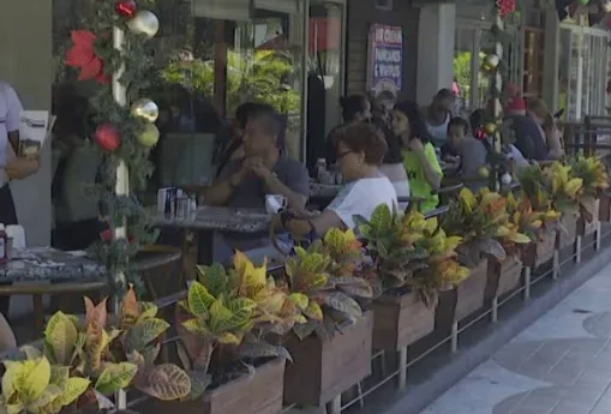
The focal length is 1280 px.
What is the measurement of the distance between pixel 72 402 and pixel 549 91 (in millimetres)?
19466

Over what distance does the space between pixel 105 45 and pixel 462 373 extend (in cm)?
360

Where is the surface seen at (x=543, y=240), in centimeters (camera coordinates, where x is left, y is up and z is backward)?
(-147, -21, -808)

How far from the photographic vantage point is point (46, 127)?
17.6 ft

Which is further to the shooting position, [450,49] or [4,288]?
[450,49]

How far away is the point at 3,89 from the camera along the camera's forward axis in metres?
5.75

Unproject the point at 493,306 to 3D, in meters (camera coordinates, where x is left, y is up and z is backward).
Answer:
(-1.10, -0.58, -7.62)

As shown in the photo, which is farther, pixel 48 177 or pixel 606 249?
pixel 606 249

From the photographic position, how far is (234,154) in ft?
24.7

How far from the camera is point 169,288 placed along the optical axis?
6.05 m

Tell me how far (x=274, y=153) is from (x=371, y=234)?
1572 mm

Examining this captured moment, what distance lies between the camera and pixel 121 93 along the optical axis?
3.83m

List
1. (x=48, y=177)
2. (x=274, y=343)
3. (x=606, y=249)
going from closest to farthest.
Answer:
(x=274, y=343), (x=48, y=177), (x=606, y=249)

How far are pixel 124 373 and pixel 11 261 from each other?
1919mm

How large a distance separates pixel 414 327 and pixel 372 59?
283 inches

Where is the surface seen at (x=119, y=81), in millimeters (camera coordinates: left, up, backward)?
(557, 378, -3816)

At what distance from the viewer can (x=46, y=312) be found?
6148 millimetres

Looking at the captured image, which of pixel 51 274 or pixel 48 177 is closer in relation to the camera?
pixel 51 274

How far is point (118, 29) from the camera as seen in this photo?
3.77 metres

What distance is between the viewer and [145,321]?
3603mm

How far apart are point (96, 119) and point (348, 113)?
20.2ft

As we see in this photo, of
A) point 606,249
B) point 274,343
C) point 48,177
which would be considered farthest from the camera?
point 606,249

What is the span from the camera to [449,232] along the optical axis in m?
6.70
